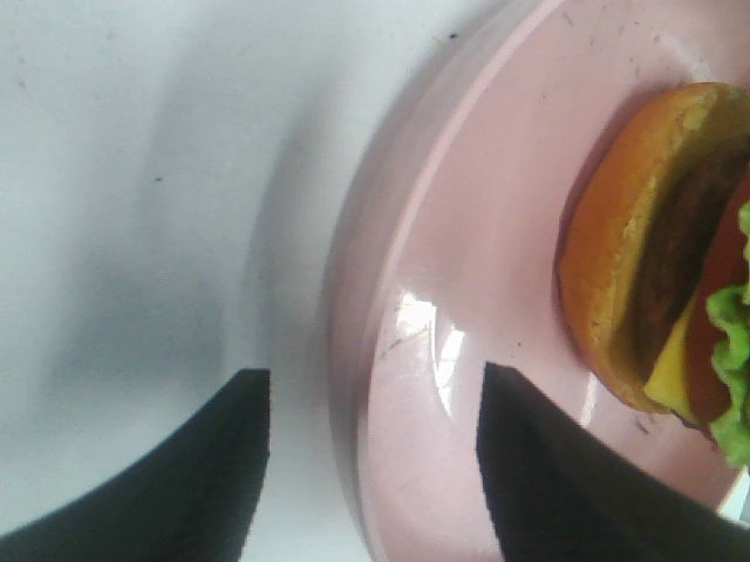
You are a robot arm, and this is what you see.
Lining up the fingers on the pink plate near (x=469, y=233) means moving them 28mm to the right and 20mm up.
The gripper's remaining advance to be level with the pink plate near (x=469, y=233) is 55mm.
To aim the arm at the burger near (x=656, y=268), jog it 76mm to the right and 13mm up.
